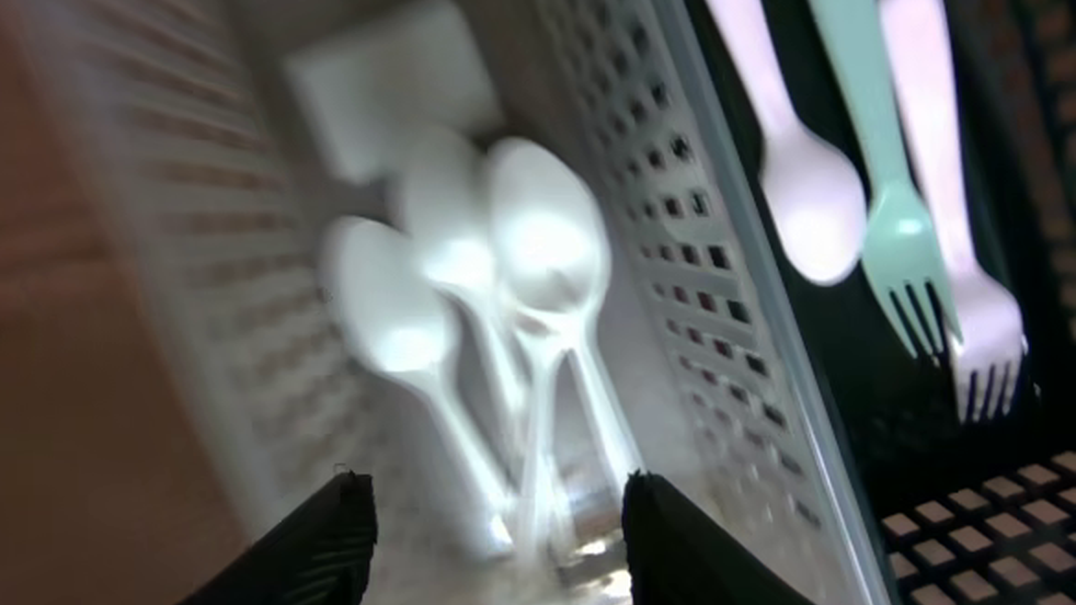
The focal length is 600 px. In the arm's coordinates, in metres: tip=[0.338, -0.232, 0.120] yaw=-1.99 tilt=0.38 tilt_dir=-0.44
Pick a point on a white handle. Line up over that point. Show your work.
White handle: pixel (918, 52)
Where the gripper would land: (487, 361)
Gap right in the picture ≈ 0.142 m
Gap up in the picture ≈ 0.107 m
Picture right, in the arm's axes = (cos(yaw), sin(yaw)) = (cos(-1.99), sin(-1.99)) = (-0.407, -0.913)
Picture up, in the arm's axes = (-sin(yaw), cos(yaw)) = (0.913, -0.407)
Move = gap right × picture right + gap up × picture up = 0.142 × (-0.407, -0.913) + 0.107 × (0.913, -0.407) = (0.040, -0.173) m
Target = tip + move = (0.338, -0.232) + (0.040, -0.173) = (0.378, -0.405) m
Length of the move = √(0.040² + (-0.173)²) = 0.178 m
Already lined up (within 0.02 m)? 0.178 ≥ 0.02, so no
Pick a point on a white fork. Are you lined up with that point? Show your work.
White fork: pixel (984, 355)
Where the gripper would land: (487, 361)
Gap right in the picture ≈ 0.175 m
Gap up in the picture ≈ 0.006 m
Picture right, in the arm's axes = (cos(yaw), sin(yaw)) = (cos(-1.99), sin(-1.99)) = (-0.407, -0.913)
Picture up, in the arm's axes = (-sin(yaw), cos(yaw)) = (0.913, -0.407)
Move = gap right × picture right + gap up × picture up = 0.175 × (-0.407, -0.913) + 0.006 × (0.913, -0.407) = (-0.066, -0.162) m
Target = tip + move = (0.338, -0.232) + (-0.066, -0.162) = (0.272, -0.394) m
Length of the move = √((-0.066)² + (-0.162)²) = 0.175 m
Lined up (within 0.02 m)? 0.175 ≥ 0.02, so no
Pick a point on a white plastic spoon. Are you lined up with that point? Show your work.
White plastic spoon: pixel (547, 219)
Where the gripper would land: (487, 361)
Gap right in the picture ≈ 0.019 m
Gap up in the picture ≈ 0.050 m
Picture right, in the arm's axes = (cos(yaw), sin(yaw)) = (cos(-1.99), sin(-1.99)) = (-0.407, -0.913)
Picture up, in the arm's axes = (-sin(yaw), cos(yaw)) = (0.913, -0.407)
Move = gap right × picture right + gap up × picture up = 0.019 × (-0.407, -0.913) + 0.050 × (0.913, -0.407) = (0.038, -0.038) m
Target = tip + move = (0.338, -0.232) + (0.038, -0.038) = (0.376, -0.270) m
Length of the move = √(0.038² + (-0.038)²) = 0.054 m
Lined up (within 0.02 m)? 0.054 ≥ 0.02, so no
